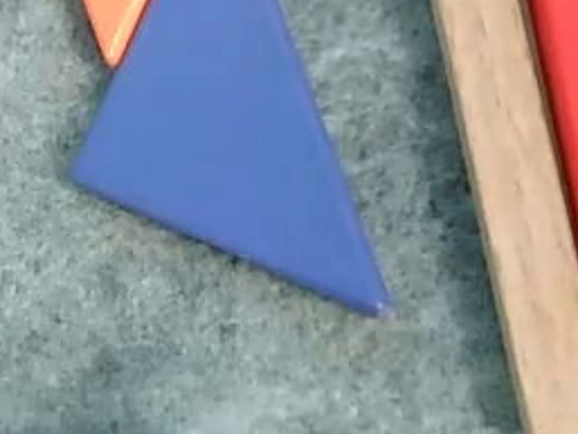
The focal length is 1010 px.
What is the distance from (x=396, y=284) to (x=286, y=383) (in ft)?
0.067

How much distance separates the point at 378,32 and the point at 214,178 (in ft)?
0.110

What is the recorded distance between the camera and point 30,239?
149 mm

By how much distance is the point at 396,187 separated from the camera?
144 mm

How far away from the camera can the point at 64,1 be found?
0.158 meters

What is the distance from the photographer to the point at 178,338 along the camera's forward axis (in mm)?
143

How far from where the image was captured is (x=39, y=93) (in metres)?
0.155

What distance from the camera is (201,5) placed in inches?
5.59

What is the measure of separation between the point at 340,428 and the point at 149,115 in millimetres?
50

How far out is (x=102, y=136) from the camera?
0.141 m

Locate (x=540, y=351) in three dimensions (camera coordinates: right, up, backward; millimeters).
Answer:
(31, -17, -128)

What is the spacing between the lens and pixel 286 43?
0.139 m

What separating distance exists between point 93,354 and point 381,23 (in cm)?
6.2

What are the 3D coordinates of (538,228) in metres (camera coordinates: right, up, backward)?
(0.031, -0.002, -0.132)

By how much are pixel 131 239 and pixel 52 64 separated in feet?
0.100

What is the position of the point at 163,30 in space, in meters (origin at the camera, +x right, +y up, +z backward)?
(-0.017, 0.025, -0.142)

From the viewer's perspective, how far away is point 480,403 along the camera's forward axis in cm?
13.5

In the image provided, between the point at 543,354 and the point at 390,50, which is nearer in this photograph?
the point at 543,354

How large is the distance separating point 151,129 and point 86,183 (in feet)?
0.039
